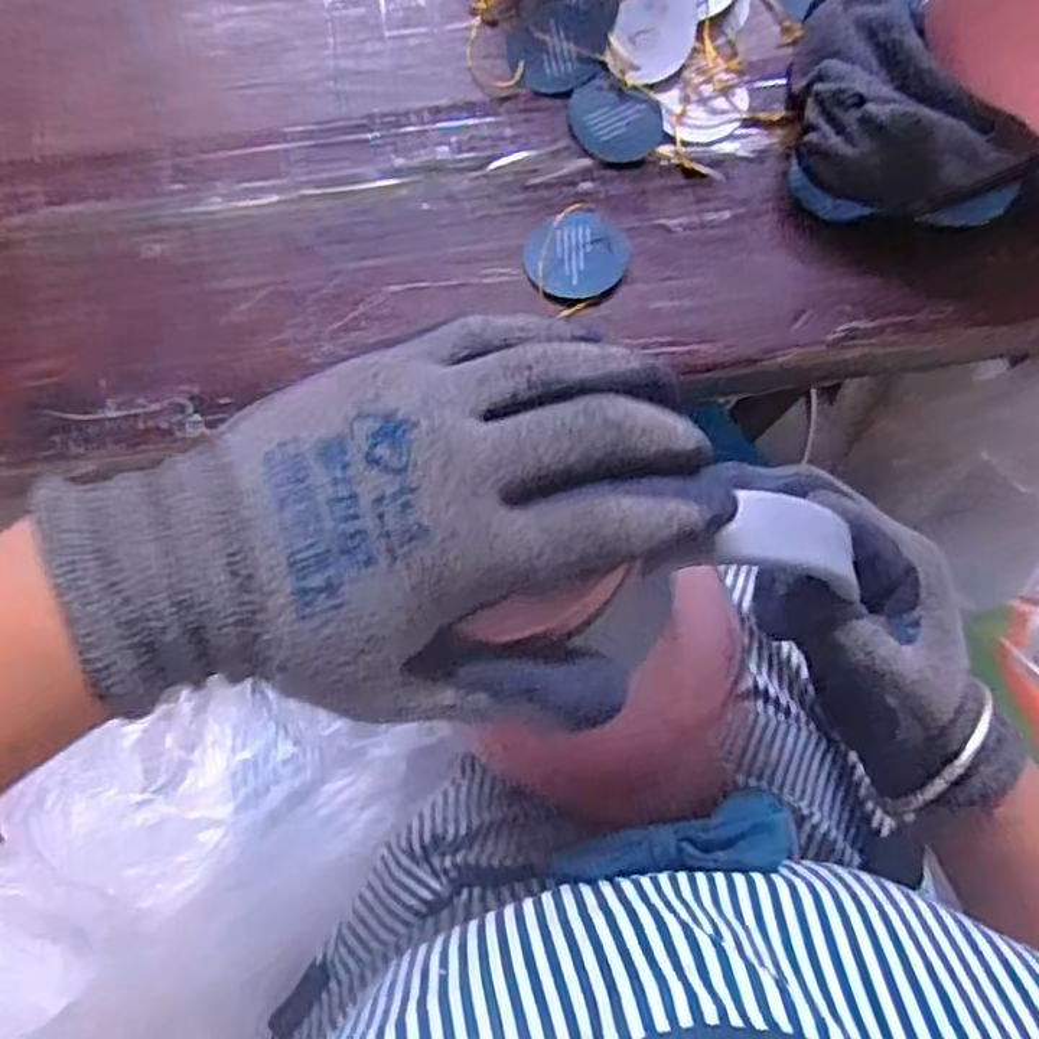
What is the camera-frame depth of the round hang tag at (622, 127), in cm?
47.1
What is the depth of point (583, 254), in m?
0.456
